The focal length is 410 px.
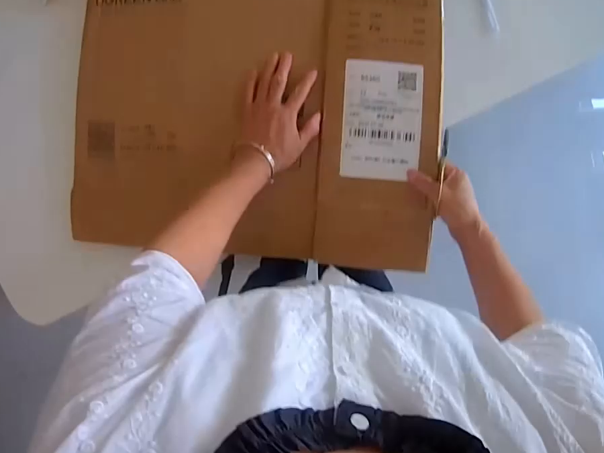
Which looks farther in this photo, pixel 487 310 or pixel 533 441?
pixel 487 310

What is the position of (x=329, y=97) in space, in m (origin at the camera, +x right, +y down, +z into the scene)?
(0.036, -0.166, 0.514)

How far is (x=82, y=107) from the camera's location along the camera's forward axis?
52.2 centimetres

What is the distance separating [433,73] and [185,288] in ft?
1.32

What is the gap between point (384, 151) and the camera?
515 mm

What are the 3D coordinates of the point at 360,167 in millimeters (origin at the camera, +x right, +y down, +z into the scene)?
(76, -75, 522)

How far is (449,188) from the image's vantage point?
1.554ft

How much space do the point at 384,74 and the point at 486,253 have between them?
0.835ft

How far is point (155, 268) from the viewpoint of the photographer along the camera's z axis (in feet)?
1.01

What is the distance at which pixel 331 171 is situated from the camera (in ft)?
1.74

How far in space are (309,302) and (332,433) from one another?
4.78 inches

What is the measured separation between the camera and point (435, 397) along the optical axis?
21.6 cm

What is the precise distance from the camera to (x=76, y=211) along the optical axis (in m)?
0.55

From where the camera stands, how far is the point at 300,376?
22.6 centimetres

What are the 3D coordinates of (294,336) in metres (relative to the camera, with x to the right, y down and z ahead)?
(-0.005, 0.070, 0.257)

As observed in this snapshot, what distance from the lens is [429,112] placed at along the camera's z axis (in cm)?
49.7

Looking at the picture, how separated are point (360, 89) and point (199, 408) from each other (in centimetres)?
43.2

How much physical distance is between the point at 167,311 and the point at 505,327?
33.6cm

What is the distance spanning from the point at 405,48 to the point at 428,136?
0.12 metres
